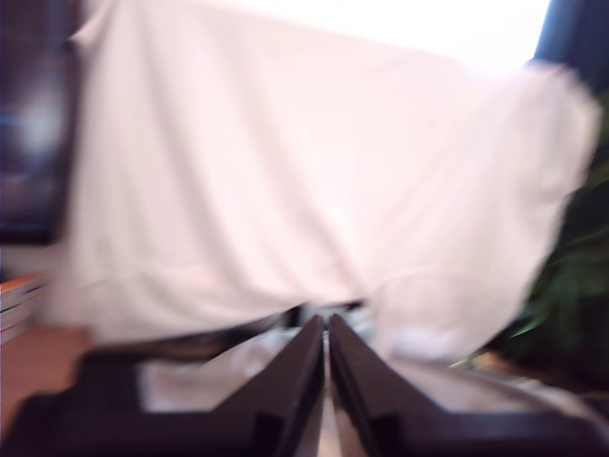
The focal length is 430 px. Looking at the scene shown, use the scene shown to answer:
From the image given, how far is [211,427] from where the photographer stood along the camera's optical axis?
0.06 meters

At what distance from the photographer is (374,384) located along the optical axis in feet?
0.29

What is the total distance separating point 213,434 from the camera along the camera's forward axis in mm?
55

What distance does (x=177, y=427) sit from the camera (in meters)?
0.06

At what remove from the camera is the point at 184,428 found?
56 millimetres

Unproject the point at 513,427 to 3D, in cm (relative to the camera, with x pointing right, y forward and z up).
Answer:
(2.6, 5.4, -2.5)

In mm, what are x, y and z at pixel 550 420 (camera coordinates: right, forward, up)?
(31, 55, -25)

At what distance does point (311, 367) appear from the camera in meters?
0.10

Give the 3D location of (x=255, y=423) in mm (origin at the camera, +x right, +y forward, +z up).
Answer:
(-7, 58, -26)

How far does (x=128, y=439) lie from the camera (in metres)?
0.05

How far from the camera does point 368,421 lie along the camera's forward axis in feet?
0.24

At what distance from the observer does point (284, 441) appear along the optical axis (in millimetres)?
74
